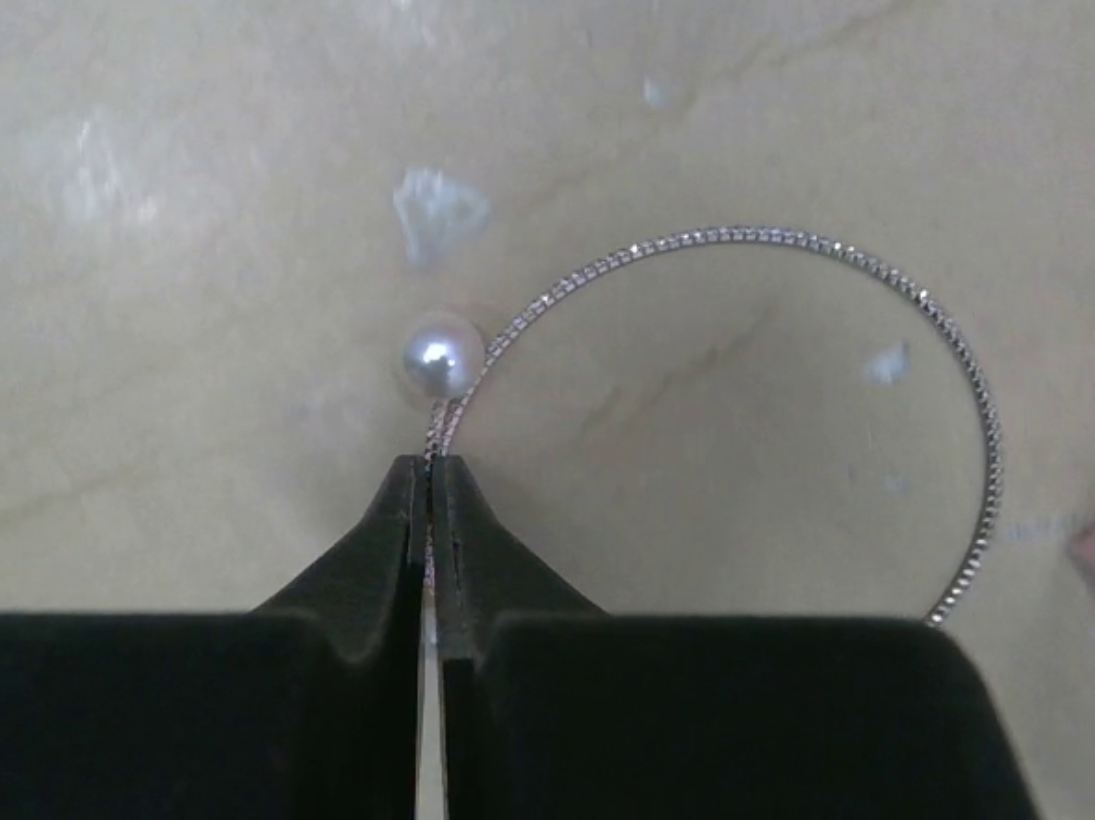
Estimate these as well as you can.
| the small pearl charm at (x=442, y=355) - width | 14 millimeters |
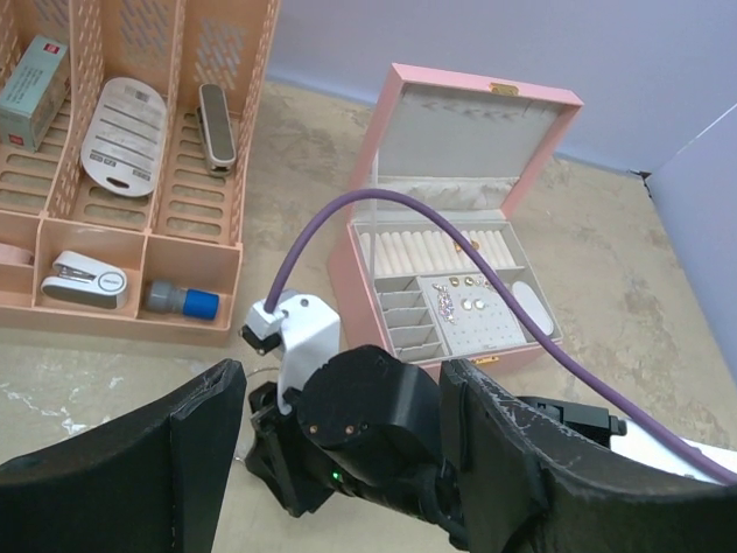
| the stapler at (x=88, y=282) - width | 41 millimeters |
